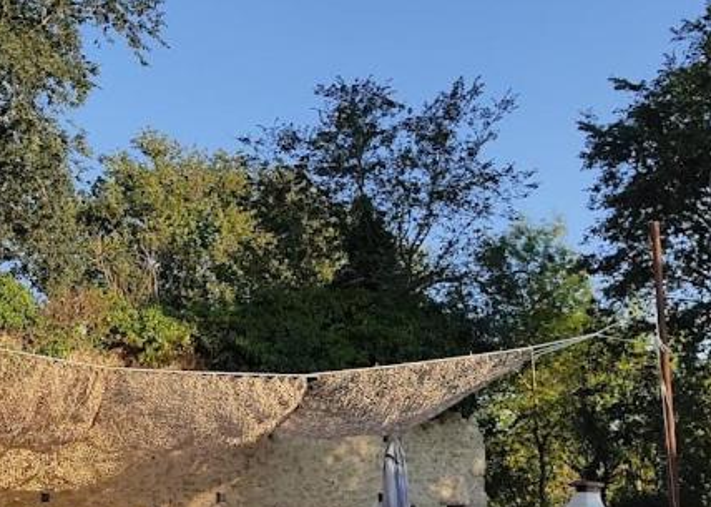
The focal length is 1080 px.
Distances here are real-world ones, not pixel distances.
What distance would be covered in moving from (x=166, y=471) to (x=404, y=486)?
2788 mm

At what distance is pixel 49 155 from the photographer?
1700 centimetres

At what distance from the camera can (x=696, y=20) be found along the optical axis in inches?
810

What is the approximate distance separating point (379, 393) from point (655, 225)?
10.1ft

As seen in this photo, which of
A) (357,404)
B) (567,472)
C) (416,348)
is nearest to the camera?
(357,404)

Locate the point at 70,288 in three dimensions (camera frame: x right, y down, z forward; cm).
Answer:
(-454, 55, 1686)

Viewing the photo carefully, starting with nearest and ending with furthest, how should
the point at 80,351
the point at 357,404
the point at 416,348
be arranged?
1. the point at 357,404
2. the point at 80,351
3. the point at 416,348

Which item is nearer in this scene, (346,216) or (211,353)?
(211,353)

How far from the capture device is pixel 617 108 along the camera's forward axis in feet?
69.3

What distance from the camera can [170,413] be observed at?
1057 centimetres

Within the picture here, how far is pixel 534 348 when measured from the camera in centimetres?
1080

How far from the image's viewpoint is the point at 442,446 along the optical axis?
1516 cm

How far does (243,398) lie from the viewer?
418 inches

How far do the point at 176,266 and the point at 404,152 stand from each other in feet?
24.0

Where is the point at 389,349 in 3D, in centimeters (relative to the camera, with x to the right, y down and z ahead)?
(46, 139, 1565)

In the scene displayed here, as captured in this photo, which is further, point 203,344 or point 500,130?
point 500,130

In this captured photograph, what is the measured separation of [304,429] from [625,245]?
408 inches

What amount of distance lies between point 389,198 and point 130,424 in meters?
9.72

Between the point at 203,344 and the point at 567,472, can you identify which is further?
the point at 567,472

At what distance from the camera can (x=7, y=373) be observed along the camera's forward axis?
9.16 meters

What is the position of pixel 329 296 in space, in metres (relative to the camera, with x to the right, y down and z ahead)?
(-0.40, 0.64, 15.88)

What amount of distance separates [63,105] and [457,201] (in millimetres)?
7117

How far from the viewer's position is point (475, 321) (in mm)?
17675
